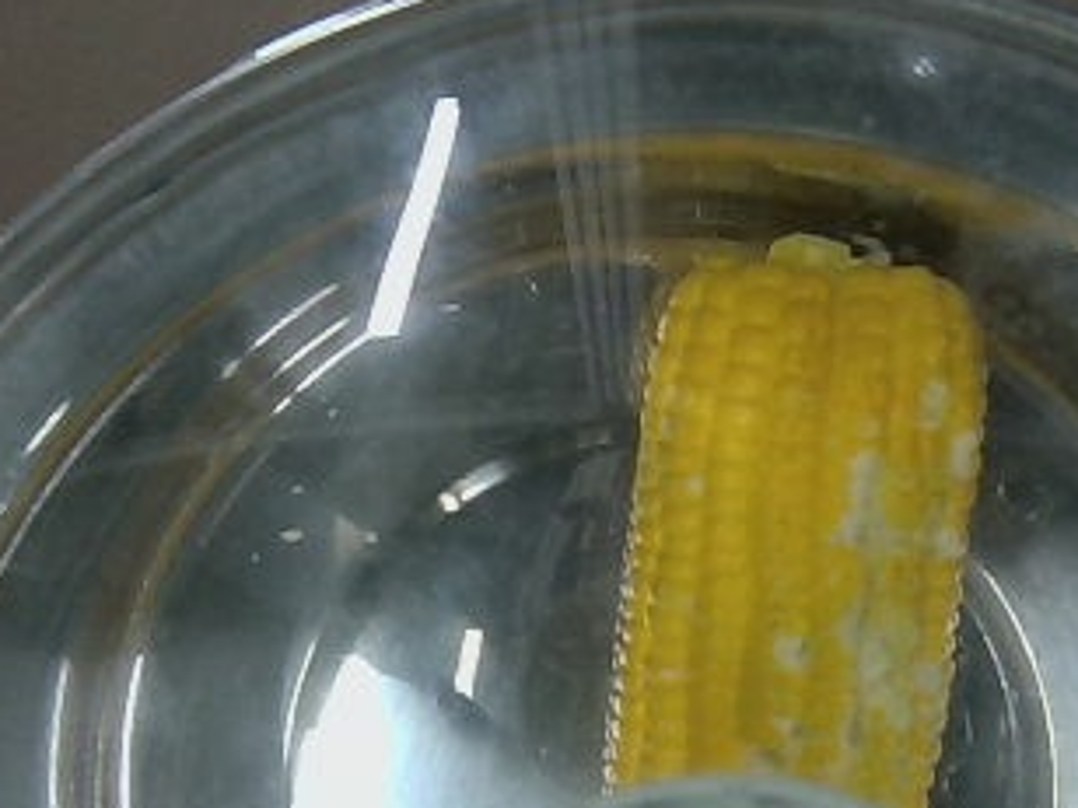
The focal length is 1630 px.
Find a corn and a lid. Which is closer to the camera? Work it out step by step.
Corn: pixel (810, 379), depth ≈ 22.8 cm
Lid: pixel (180, 624), depth ≈ 26.8 cm
Comparison: 22.8 < 26.8
Closer: corn
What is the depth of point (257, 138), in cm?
18.8
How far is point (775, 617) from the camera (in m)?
0.23
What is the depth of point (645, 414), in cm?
24.5
